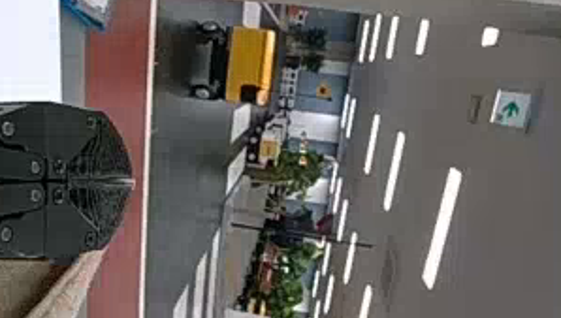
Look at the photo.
Question: Which is nearer to us in this shot, the surface at (381,288) or the surface at (533,72)?
Answer: Closer: the surface at (533,72)

Question: Which is nearer to us in this shot, the surface at (396,76) or the surface at (140,140)?
Answer: Closer: the surface at (140,140)

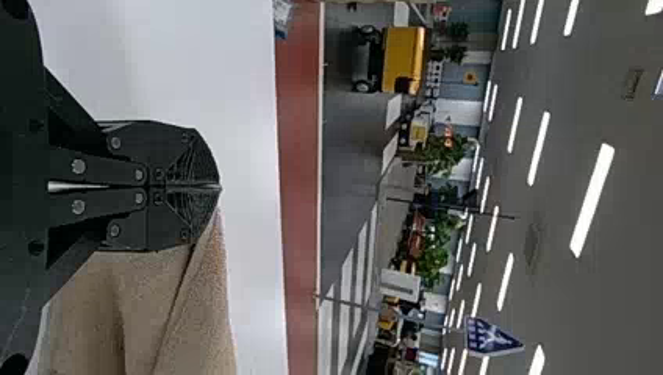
Question: Which is nearer to us in this shot, the surface at (635,355) or the surface at (308,308)?
Answer: Closer: the surface at (635,355)

Question: Which is nearer to us in this shot, the surface at (646,192) or the surface at (533,296)?
Answer: Closer: the surface at (646,192)

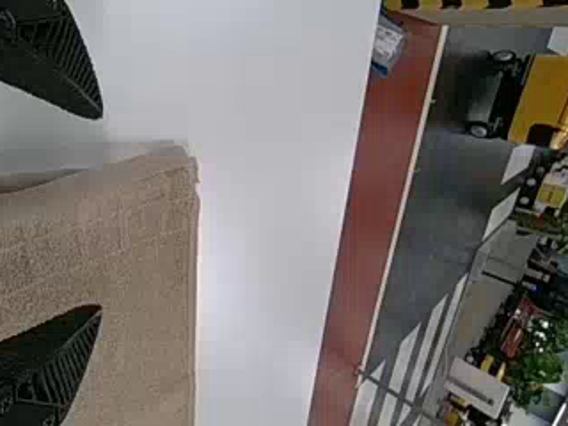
Question: Which is nearer to us in this shot, the surface at (34,279) or the surface at (483,52)?
Answer: Closer: the surface at (34,279)

Question: Which is nearer to us in this shot, the surface at (402,23) or the surface at (213,297)?
Answer: Closer: the surface at (213,297)

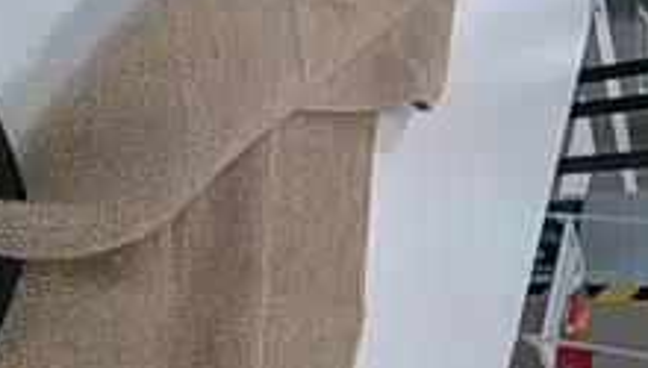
Question: Which is nearer to us in this shot, the surface at (478,27) or the surface at (72,92)?
Answer: Closer: the surface at (72,92)

Question: Which is nearer to us in this shot, the surface at (110,298) or the surface at (378,348)?
Answer: Closer: the surface at (110,298)

